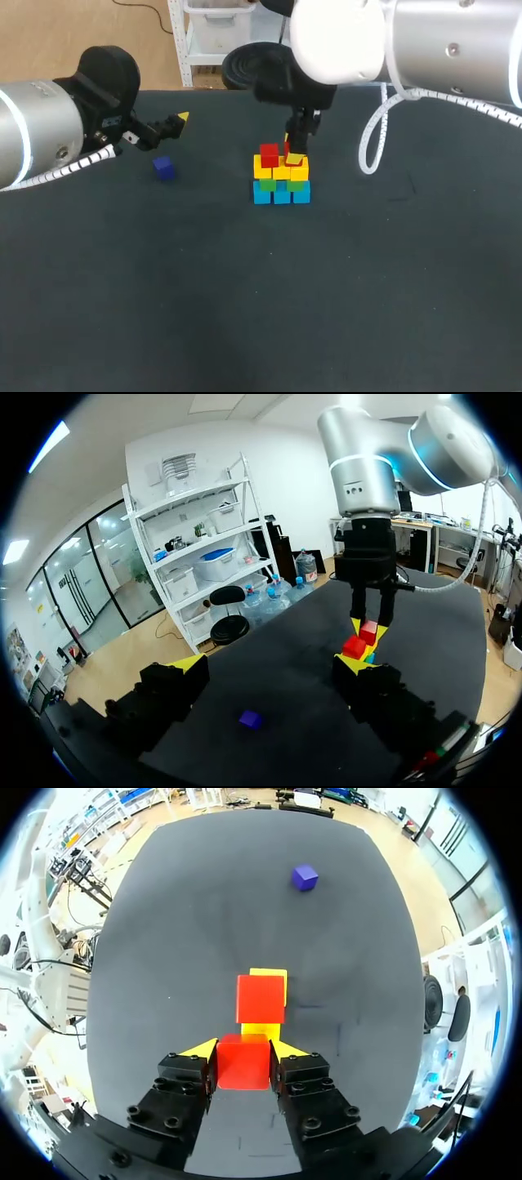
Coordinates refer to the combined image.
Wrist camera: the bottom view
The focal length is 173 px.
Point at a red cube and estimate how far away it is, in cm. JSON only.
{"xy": [262, 999], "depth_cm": 10.6}
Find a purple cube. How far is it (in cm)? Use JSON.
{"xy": [305, 877], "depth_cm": 22.4}
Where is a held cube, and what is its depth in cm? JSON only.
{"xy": [242, 1064], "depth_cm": 8.9}
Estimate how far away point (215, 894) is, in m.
0.26
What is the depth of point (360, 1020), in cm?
20.6
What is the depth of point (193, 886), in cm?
26.7
